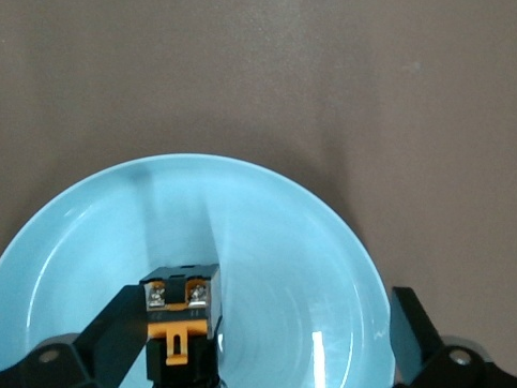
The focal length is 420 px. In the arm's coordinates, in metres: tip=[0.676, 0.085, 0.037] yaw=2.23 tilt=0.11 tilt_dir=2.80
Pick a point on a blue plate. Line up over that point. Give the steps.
Blue plate: pixel (306, 309)
Where the gripper would land: (266, 279)
Gap right in the image ≈ 0.018 m
Gap up in the image ≈ -0.015 m
Image right, in the arm's axes = (cos(yaw), sin(yaw)) = (cos(2.23), sin(2.23)) = (-0.612, 0.790)
Image up, in the arm's axes = (-sin(yaw), cos(yaw)) = (-0.790, -0.612)
Move = gap right × image right + gap up × image up = 0.018 × (-0.612, 0.790) + (-0.015) × (-0.790, -0.612) = (0.001, 0.023) m
Goal = tip + move = (0.676, 0.085) + (0.001, 0.023) = (0.677, 0.108) m
Length of the move = √(0.001² + 0.023²) = 0.023 m
Lined up before moving (within 0.02 m)? 0.023 ≥ 0.02, so no
